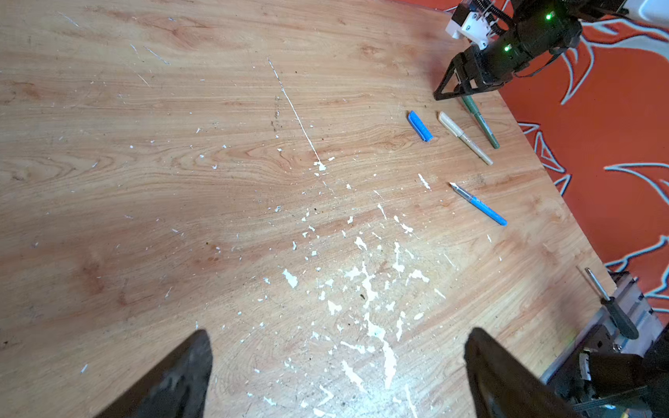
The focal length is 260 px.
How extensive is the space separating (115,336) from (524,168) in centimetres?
69.0

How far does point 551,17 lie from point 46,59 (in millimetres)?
607

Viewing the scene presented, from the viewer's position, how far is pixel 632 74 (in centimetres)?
50.0

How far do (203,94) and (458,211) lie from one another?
1.321ft

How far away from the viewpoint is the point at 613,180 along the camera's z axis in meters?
0.560

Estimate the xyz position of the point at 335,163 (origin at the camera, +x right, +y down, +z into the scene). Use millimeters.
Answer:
(1, -60, 362)

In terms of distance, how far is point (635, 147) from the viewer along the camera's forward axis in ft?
1.708

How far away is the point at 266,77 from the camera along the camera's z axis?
36.6 cm

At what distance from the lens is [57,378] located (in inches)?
7.89

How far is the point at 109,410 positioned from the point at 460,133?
54.4 centimetres

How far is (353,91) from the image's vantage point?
427mm

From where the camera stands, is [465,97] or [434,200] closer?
[434,200]

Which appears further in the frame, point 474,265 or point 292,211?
point 474,265

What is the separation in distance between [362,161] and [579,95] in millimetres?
574

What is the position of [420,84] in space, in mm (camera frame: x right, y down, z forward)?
(171, -233, 509)

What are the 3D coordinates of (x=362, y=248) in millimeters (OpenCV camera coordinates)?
(35, 45, 334)

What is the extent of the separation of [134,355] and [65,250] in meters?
0.099

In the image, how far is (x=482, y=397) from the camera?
8.7cm

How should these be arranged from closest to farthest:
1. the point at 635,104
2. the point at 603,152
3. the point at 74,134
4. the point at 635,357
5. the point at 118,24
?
the point at 74,134, the point at 118,24, the point at 635,357, the point at 635,104, the point at 603,152

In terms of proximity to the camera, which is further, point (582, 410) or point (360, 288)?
point (582, 410)

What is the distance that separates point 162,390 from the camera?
2.86 inches

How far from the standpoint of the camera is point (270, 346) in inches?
10.22

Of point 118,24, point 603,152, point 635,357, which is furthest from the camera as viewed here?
point 603,152
